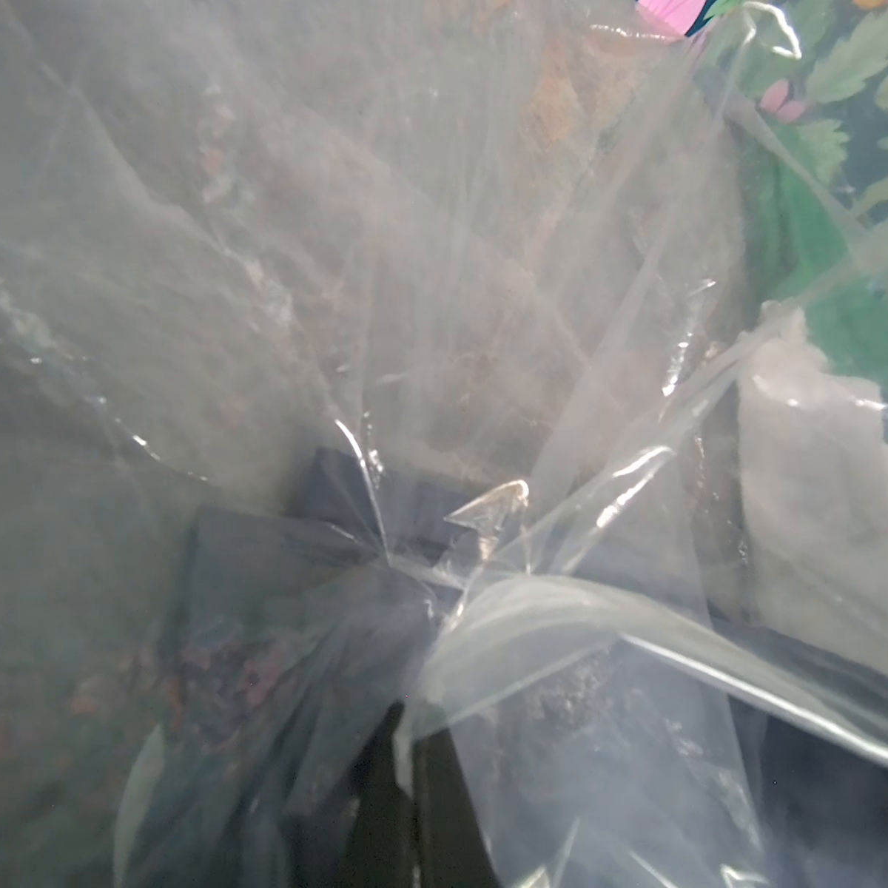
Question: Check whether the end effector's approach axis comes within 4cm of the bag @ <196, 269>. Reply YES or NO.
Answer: NO.

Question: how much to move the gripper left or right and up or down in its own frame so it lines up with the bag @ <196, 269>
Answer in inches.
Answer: 2.1in to the left; 2.8in up.

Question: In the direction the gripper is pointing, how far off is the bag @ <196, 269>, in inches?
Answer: About 2.3in.

